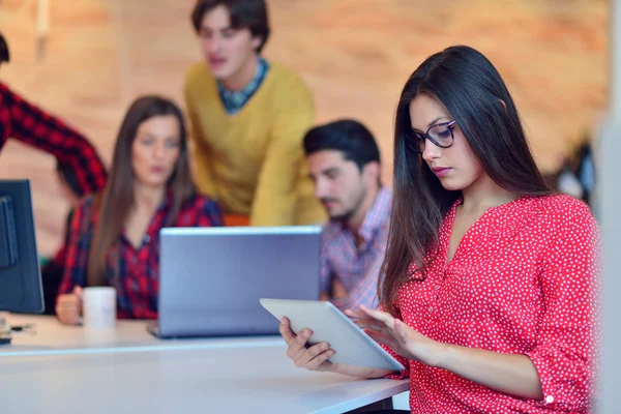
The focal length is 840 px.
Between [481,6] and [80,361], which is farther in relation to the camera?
[481,6]

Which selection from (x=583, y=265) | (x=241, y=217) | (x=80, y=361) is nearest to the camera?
(x=583, y=265)

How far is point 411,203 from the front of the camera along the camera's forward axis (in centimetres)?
184

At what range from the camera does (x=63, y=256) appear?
4117mm

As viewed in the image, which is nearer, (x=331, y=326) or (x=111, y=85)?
(x=331, y=326)

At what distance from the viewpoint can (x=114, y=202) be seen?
3180 millimetres

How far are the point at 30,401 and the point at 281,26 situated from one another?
3.03m

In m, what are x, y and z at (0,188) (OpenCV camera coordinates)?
(-0.75, -0.04, 2.04)

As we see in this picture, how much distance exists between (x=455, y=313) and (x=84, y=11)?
3.31m

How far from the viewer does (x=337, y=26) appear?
14.4ft

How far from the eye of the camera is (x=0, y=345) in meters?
2.34

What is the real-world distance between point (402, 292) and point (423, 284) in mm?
70

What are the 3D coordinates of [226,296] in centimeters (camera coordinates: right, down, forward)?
(-24, 25, 239)

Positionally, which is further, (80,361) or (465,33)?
(465,33)

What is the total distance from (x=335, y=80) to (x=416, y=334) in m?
2.98

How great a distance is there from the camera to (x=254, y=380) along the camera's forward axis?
6.05 ft

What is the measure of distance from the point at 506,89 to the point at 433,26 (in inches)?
113

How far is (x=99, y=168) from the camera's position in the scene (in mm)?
4219

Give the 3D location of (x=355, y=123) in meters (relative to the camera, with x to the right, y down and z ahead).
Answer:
(0.18, -0.34, 3.39)

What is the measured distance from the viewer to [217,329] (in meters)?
2.43

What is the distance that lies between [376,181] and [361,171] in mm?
86

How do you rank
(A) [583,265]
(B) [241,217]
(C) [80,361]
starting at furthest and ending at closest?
(B) [241,217]
(C) [80,361]
(A) [583,265]

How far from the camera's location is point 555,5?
4508 mm
